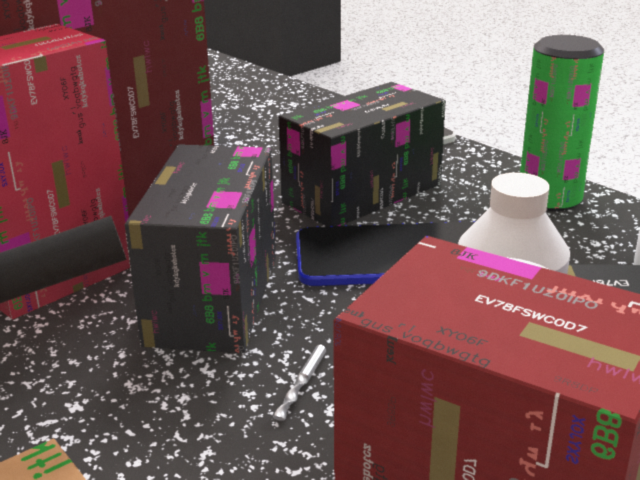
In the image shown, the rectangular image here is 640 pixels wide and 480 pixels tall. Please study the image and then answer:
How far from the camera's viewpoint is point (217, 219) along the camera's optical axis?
522mm

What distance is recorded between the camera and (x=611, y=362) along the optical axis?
10.73 inches

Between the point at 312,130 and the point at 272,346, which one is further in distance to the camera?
the point at 312,130

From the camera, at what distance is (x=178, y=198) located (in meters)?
0.55

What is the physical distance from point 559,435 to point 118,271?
0.44 meters

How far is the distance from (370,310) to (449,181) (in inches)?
19.34

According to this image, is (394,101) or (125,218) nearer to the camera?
(125,218)

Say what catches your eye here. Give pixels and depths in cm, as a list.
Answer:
- can [561,115]: 67.9 cm

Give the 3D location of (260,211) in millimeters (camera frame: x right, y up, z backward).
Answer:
(-40, 19, -587)

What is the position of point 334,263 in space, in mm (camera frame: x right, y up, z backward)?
(10, -17, -636)

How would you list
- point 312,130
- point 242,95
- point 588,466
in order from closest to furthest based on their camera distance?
point 588,466 → point 312,130 → point 242,95

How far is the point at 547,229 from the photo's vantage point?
0.47 metres

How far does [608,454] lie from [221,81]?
82.7 cm

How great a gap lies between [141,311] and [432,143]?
1.013 ft

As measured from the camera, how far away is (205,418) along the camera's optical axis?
1.643 feet

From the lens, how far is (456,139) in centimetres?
86.0

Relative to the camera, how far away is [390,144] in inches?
27.83

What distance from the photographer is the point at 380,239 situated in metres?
0.67
